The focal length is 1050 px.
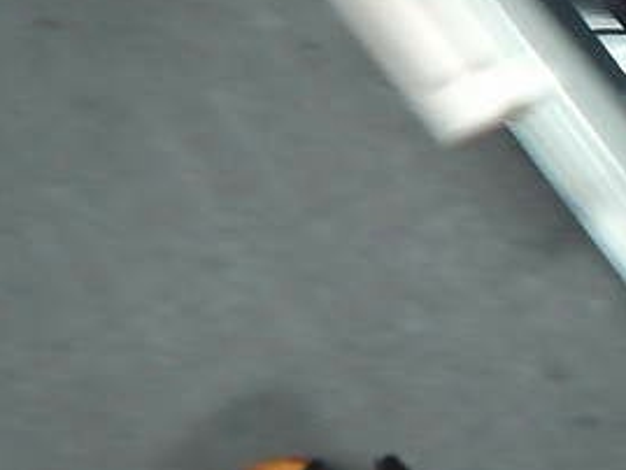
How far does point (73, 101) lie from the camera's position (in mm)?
480

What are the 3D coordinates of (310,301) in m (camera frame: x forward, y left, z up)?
(0.464, 0.001, -0.029)

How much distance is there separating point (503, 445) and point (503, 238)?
0.097m

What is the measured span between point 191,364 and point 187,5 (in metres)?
0.176

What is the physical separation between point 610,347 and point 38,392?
253 mm

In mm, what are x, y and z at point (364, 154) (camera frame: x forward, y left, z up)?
(493, -24, 38)

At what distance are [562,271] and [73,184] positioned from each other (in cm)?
22.6

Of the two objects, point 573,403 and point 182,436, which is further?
point 573,403

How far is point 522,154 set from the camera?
0.505m

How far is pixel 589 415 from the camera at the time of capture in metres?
0.464

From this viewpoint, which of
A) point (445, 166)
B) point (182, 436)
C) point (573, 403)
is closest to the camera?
point (182, 436)

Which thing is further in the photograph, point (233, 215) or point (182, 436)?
point (233, 215)

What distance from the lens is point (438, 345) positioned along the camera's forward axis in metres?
0.466

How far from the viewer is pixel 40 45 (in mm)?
488

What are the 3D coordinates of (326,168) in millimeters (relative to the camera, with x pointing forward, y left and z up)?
(488, -7, 31)

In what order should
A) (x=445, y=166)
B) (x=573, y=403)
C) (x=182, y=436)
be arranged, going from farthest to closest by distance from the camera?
(x=445, y=166) → (x=573, y=403) → (x=182, y=436)

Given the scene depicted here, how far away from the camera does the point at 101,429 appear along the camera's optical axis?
0.431 metres

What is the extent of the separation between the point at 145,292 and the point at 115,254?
2.1cm

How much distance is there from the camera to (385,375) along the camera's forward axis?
1.500 feet

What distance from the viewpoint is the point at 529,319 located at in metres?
0.476

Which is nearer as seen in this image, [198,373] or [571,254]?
[198,373]

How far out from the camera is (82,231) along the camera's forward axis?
0.459 m

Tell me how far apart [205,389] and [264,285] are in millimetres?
53
